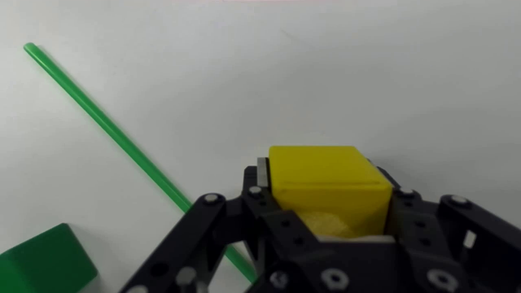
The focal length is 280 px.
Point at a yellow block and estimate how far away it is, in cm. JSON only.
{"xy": [330, 185], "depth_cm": 12.3}
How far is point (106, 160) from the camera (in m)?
0.216
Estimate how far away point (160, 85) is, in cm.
21.0
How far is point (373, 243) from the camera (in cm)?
9.3
